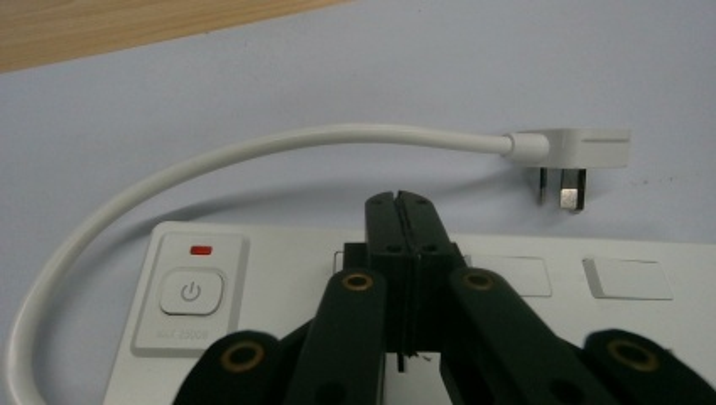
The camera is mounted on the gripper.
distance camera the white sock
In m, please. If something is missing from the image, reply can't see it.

can't see it

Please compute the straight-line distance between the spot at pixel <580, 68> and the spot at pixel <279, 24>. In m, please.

0.181

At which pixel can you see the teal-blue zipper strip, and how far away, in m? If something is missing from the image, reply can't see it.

can't see it

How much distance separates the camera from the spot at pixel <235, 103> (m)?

0.183

